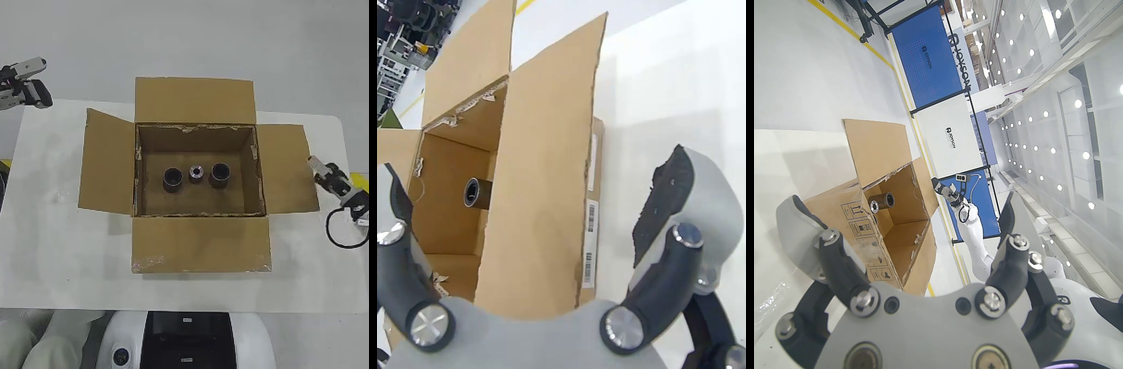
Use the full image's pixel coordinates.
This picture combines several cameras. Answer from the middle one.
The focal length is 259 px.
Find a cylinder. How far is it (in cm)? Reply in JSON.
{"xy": [473, 193], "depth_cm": 45.4}
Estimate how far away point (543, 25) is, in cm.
193.7
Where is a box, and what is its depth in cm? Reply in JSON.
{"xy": [547, 145], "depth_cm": 17.5}
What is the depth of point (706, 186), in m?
0.08
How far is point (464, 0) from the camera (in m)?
3.62
